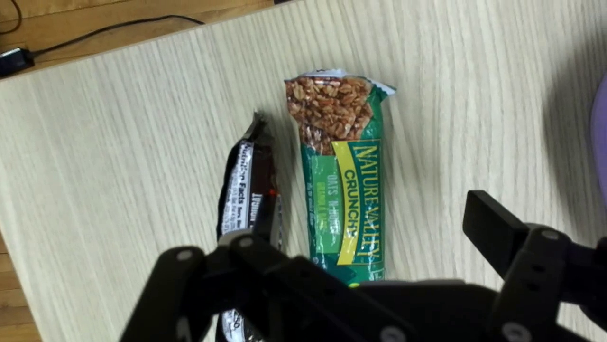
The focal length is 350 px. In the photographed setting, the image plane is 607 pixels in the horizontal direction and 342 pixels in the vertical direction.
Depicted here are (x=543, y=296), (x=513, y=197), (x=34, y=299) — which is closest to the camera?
(x=543, y=296)

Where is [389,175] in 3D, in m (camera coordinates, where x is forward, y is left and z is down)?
(0.199, -0.047, 0.005)

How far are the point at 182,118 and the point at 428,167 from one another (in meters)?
0.14

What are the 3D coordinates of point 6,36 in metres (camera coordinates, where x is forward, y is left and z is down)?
(0.949, 0.822, -0.357)

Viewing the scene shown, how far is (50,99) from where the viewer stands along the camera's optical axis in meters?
0.21

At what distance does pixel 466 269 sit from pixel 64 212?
9.81 inches

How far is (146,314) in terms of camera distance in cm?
8.2

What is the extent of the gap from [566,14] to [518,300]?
0.17 m

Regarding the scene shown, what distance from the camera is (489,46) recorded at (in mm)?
184

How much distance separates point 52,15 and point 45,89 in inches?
38.02

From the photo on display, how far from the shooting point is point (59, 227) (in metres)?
0.22

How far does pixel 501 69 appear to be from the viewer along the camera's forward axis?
18.5 cm

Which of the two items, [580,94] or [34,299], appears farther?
[34,299]

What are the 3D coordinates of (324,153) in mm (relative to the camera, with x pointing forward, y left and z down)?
(176, -9, -7)

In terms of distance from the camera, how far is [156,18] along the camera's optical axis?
0.91 meters

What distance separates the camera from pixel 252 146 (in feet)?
0.56

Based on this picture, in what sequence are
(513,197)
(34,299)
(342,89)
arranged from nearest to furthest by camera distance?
1. (342,89)
2. (513,197)
3. (34,299)

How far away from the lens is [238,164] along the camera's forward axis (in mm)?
173

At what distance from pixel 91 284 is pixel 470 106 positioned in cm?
25.6

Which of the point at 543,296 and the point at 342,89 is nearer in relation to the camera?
the point at 543,296

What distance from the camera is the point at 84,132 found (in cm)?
20.8

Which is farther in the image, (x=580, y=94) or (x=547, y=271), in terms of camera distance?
(x=580, y=94)

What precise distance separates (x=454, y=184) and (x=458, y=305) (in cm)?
12.4
